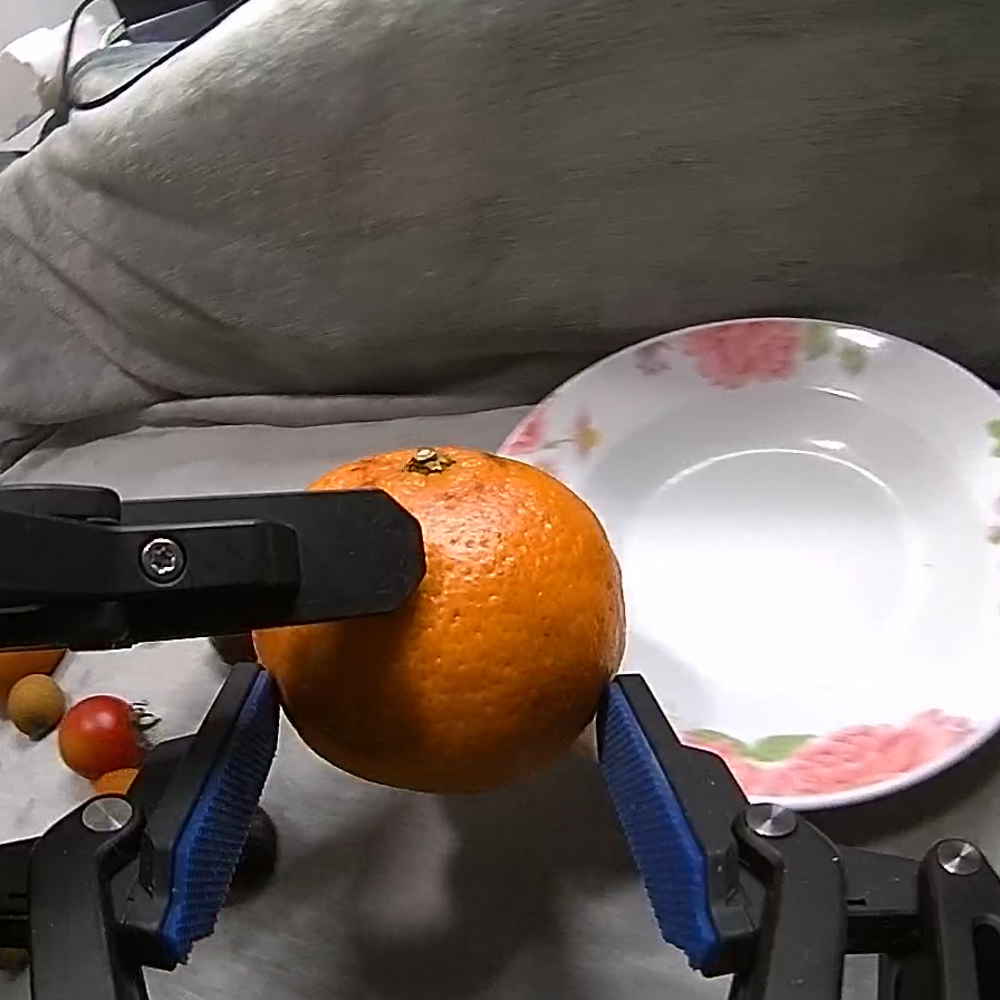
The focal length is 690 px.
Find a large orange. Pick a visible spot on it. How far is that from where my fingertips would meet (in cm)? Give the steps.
Where the fingertips would meet: pixel (436, 695), depth ≈ 12.9 cm
Large orange: pixel (484, 676), depth ≈ 10.2 cm
Forward = object depth − fingertip depth = 10.2 − 12.9 = -2.7 cm
Right of the fingertips ≈ 0.7 cm
Down from the fingertips ≈ -1.1 cm
Straight-line distance = √(forward² + right² + down²) = √((-2.7)² + 0.7² + (-1.1)²) = 3.0 cm
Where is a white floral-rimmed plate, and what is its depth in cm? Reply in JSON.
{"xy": [838, 530], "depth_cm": 18.1}
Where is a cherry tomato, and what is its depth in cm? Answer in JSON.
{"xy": [101, 737], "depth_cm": 20.7}
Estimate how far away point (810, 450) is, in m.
0.203
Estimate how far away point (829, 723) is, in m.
0.135
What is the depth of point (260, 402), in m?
0.363
